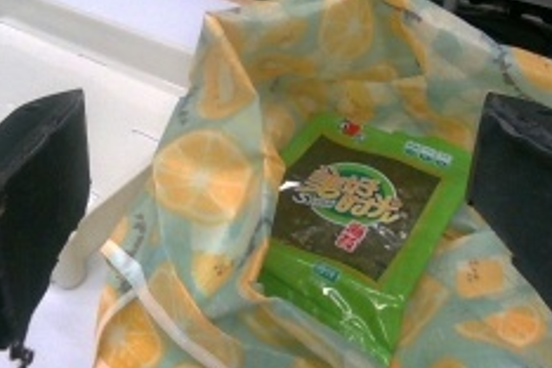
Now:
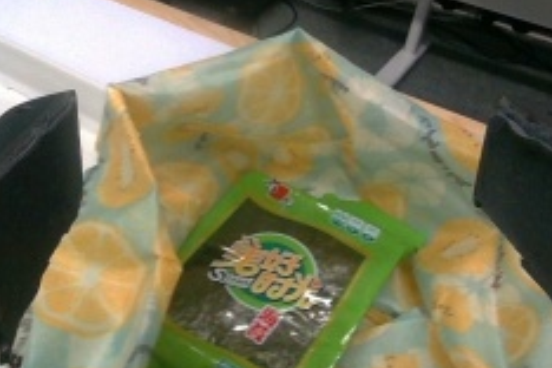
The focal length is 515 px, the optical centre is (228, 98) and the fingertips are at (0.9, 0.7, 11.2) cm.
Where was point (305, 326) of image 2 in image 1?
[391, 236]
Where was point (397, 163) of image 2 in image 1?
[467, 91]
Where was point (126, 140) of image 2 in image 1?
[225, 60]
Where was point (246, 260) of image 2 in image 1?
[327, 185]
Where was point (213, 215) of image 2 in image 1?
[291, 149]
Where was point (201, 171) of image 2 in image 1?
[278, 109]
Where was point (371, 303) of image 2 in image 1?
[449, 219]
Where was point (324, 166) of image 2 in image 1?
[386, 113]
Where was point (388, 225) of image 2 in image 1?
[458, 153]
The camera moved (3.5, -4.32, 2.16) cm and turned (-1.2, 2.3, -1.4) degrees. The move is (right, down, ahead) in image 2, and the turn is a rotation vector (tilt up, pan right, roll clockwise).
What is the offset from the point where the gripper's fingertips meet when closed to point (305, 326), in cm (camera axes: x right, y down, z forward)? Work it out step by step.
In image 1: (391, 236)
Lens distortion: small
Without the rotation = (391, 236) rotated by (1.2, -2.3, 1.4) degrees = (365, 227)
Parallax in y = 227 - 326 = -99 px
Pixels from centre = 227 - 98 = 129 px
Depth = (focal length * move down - pixels from centre * move ahead) / parallax = (515 * (-4.32) - 129 * 2.16) / (-99) = (-2224.8 - 278.64) / (-99) = -2503.44 / (-99) = 25.3 cm
Right of the camera = (x - centre x) * depth / focal length = (305 - 228) * 25.3 / 515 = 3.8 cm
Down from the camera = (y - centre y) * depth / focal length = (326 - 98) * 25.3 / 515 = 11.2 cm
Offset = (right, down, depth) - fingertips = (3.8, 11.2, 25.3) - (0.9, 0.7, 11.2) = (2.9, 10.5, 14.1) cm
Would the fingertips close on that exact spot? no
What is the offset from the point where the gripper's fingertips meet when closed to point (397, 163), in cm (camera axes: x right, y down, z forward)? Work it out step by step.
In image 1: (467, 91)
Lens distortion: small
Without the rotation = (467, 91) rotated by (1.2, -2.3, 1.4) degrees = (443, 86)
Parallax in y = 86 - 163 = -77 px
Pixels from centre = 86 - 98 = -12 px
Depth = (focal length * move down - pixels from centre * move ahead) / parallax = (515 * (-4.32) - (-12) * 2.16) / (-77) = (-2224.8 - (-25.92)) / (-77) = -2198.88 / (-77) = 28.6 cm
Right of the camera = (x - centre x) * depth / focal length = (397 - 228) * 28.6 / 515 = 9.4 cm
Down from the camera = (y - centre y) * depth / focal length = (163 - 98) * 28.6 / 515 = 3.6 cm
Offset = (right, down, depth) - fingertips = (9.4, 3.6, 28.6) - (0.9, 0.7, 11.2) = (8.5, 2.9, 17.4) cm
Would the fingertips close on that exact spot? no
